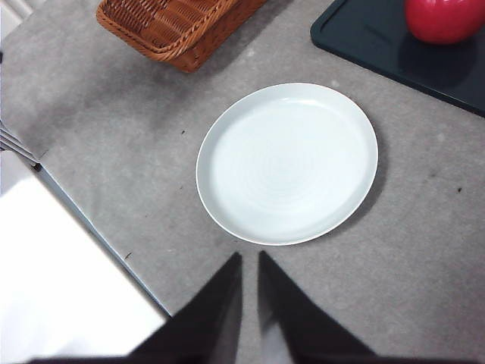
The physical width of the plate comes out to 18.4 cm.
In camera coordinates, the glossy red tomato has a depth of 32.5 cm.
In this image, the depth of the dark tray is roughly 40.0 cm.
